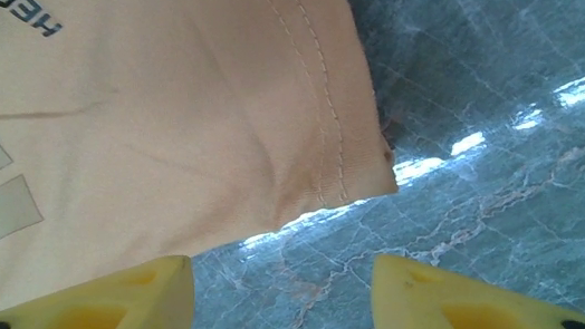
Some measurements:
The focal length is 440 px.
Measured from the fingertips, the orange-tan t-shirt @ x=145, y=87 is 63 millimeters away.
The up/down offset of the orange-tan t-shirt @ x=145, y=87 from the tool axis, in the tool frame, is 26 millimeters up.
